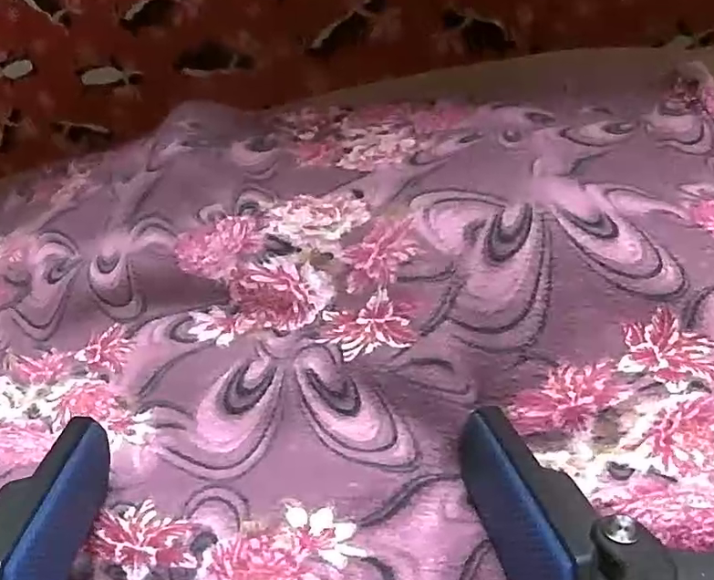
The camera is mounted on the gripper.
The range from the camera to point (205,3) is 30.5cm.
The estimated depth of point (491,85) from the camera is 24.0cm.
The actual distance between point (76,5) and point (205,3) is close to 9.6cm.
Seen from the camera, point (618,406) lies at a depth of 10.9cm.
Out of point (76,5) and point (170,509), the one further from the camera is point (76,5).
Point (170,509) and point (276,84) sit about 28.7cm from each other.
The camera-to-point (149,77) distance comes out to 34.5cm.
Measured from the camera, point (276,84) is 34.0cm away.
